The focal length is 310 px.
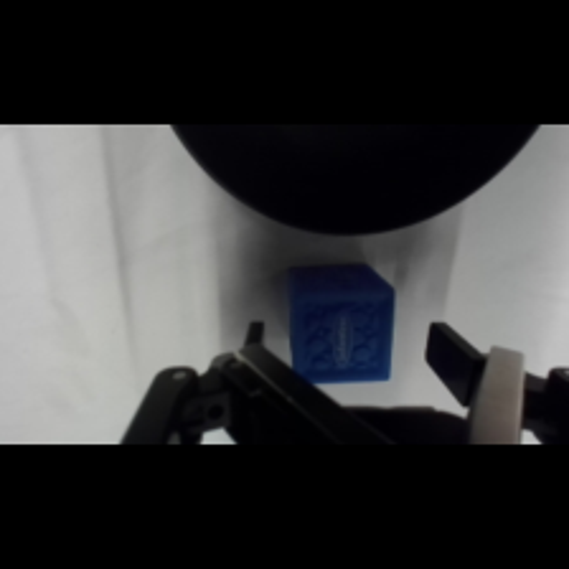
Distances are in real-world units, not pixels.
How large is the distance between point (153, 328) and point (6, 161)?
0.433 feet

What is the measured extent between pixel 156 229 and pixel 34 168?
77 millimetres

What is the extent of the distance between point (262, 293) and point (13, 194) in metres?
0.164

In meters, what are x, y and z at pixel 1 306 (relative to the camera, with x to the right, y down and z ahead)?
(-0.194, 0.012, 0.209)

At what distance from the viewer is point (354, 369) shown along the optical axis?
0.173 metres

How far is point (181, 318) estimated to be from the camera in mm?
214

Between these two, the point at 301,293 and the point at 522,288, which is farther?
the point at 522,288

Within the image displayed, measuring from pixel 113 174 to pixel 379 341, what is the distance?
185 millimetres

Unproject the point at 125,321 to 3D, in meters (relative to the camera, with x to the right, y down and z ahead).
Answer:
(-0.111, 0.023, 0.214)

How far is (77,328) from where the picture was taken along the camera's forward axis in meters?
0.215

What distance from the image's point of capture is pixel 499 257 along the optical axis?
0.668 feet

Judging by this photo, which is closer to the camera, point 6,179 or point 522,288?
point 6,179

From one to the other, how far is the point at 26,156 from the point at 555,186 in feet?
1.054

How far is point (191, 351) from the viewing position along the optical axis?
221 millimetres

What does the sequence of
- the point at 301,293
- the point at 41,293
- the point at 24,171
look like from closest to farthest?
the point at 301,293 → the point at 24,171 → the point at 41,293

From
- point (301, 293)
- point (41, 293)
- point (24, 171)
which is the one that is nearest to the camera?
point (301, 293)

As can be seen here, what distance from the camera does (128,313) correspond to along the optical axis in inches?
8.35

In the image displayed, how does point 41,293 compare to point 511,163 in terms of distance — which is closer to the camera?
point 511,163

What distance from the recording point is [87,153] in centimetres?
18.2

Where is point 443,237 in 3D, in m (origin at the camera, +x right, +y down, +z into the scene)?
(0.102, -0.033, 0.199)

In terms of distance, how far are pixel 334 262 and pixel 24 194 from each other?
19.7 cm

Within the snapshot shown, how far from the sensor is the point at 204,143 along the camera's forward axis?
13.4 centimetres

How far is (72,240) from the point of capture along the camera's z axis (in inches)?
7.75
